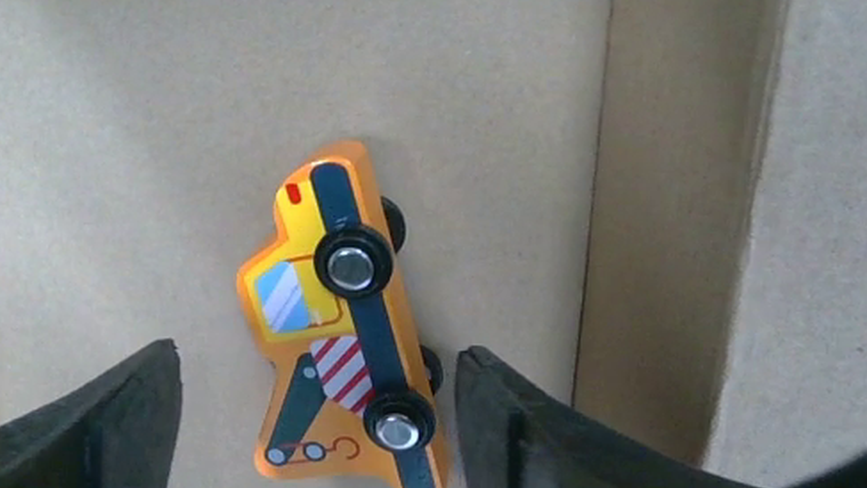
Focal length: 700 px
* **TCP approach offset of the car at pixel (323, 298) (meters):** 0.009
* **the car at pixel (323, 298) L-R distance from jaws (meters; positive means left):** 0.002
